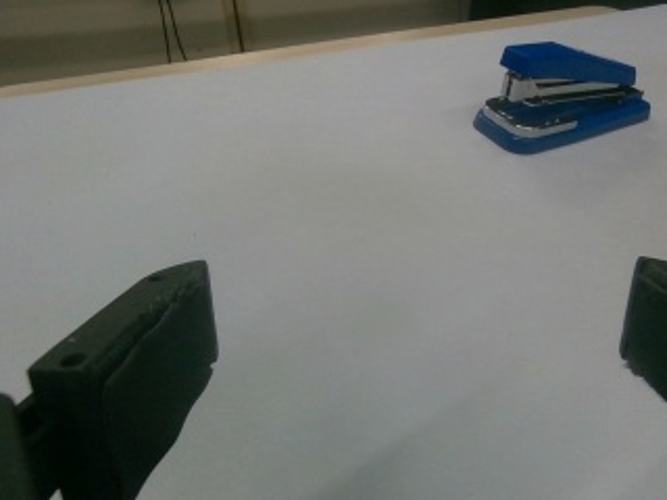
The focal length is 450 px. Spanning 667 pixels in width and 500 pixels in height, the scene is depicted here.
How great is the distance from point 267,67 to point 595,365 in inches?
13.95

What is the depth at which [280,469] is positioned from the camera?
0.481 ft

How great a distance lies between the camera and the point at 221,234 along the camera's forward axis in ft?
0.778

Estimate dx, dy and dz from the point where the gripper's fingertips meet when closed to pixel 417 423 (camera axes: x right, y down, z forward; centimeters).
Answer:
(1.0, 5.3, 4.4)

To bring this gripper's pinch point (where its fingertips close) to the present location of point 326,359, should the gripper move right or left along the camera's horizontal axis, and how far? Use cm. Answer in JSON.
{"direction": "left", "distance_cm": 2.2}

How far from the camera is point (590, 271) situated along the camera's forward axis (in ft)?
0.676

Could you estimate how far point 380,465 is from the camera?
14.6cm

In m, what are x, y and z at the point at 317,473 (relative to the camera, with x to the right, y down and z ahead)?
(-0.005, 0.072, 0.145)

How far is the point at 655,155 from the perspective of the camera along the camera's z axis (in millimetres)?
283

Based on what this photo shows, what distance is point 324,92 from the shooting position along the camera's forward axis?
366mm

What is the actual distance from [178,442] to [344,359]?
6.4 centimetres

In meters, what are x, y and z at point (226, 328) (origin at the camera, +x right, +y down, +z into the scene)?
(-0.044, 0.032, 0.191)

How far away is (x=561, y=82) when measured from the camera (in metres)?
0.294

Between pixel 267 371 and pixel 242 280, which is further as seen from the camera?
pixel 242 280

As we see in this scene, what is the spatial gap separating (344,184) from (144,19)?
4.258 feet

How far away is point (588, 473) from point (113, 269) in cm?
21.2

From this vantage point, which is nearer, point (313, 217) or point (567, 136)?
point (313, 217)

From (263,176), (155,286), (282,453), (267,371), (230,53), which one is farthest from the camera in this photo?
(230,53)

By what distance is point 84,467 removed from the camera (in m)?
0.063

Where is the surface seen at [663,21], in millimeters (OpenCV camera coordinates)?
(391, -271, 499)

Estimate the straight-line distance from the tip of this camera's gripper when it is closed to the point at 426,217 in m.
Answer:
0.135

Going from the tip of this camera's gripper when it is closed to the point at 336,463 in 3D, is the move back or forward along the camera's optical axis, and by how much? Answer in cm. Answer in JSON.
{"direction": "forward", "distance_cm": 3.5}

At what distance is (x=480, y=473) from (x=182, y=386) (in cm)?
10.8

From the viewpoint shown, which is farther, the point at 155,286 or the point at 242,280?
the point at 242,280

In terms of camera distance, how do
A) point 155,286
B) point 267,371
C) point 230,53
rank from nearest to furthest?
1. point 155,286
2. point 267,371
3. point 230,53

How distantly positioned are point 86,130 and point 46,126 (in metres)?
0.031

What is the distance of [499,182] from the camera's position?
264mm
